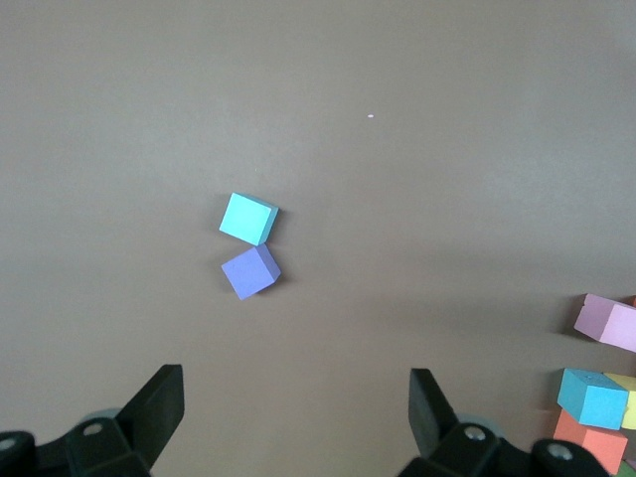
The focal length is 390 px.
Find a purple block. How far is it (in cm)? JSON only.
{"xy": [252, 270], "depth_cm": 56.4}
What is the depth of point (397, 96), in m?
0.583
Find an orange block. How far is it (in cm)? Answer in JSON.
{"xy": [606, 444], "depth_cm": 56.0}
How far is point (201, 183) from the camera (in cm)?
61.5
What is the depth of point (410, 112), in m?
0.585
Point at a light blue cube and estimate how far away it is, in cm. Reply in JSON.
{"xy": [248, 219], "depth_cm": 55.9}
